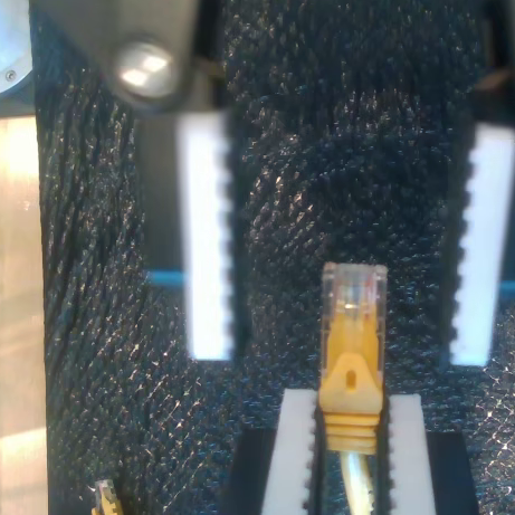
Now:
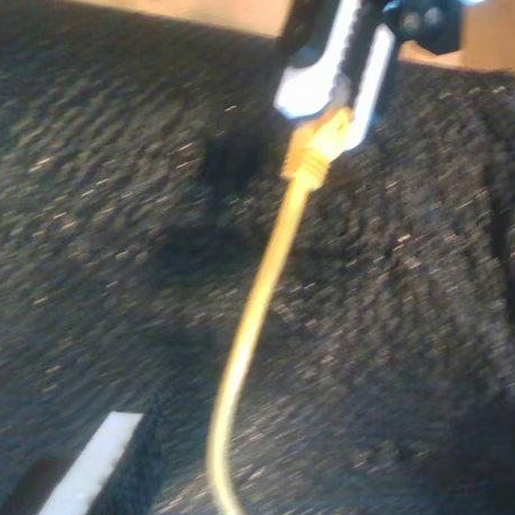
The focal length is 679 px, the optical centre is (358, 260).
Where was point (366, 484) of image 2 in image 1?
out of view
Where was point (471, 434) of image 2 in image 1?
out of view
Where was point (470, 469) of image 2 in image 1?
out of view
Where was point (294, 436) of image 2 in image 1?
out of view
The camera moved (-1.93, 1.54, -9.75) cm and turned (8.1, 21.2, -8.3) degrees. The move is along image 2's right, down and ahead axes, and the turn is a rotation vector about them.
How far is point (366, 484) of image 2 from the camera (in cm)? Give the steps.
In image 1: out of view, so can't triangulate
Depth by eye ≈ 49.8 cm
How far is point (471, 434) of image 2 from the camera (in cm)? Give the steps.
In image 1: out of view, so can't triangulate
Depth by eye ≈ 52.6 cm
